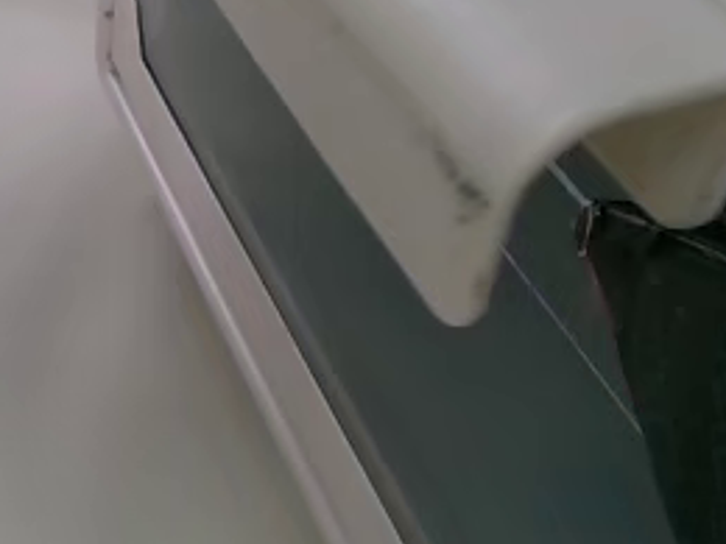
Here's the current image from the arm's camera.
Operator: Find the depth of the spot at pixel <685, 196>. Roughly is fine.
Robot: about 91mm
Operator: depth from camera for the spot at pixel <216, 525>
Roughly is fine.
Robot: about 226mm
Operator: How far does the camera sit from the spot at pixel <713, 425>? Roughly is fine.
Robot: about 86mm
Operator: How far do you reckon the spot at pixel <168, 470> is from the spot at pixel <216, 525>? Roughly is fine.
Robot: about 16mm
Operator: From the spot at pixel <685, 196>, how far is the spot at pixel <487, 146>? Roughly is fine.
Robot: about 20mm
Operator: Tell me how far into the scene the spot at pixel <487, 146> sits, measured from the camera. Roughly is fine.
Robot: about 79mm
